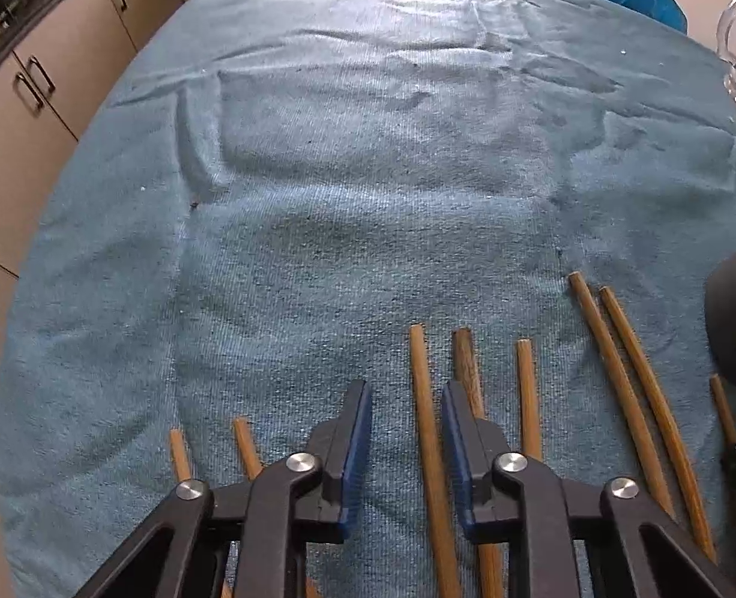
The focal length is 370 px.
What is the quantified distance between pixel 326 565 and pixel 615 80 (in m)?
0.33

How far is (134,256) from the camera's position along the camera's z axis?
0.504 ft

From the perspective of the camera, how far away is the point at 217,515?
6.3 cm

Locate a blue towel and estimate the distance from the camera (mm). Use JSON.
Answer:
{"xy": [350, 194], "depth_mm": 157}

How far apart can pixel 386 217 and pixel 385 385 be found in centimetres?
6.9

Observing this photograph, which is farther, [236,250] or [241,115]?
[241,115]

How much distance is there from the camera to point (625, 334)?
0.13 metres

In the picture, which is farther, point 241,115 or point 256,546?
point 241,115

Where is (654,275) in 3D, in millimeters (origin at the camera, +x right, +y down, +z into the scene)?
(136, -11, 138)

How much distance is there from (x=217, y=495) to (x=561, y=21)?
37.2 cm

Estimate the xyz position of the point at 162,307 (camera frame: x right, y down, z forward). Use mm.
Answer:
(-90, 4, 144)

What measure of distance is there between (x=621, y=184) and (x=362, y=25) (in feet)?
0.66

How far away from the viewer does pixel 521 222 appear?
149 millimetres

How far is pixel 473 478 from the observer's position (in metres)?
0.07

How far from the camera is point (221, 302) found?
5.64 inches

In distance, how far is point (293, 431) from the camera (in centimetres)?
12.6

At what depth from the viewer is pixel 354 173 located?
162mm
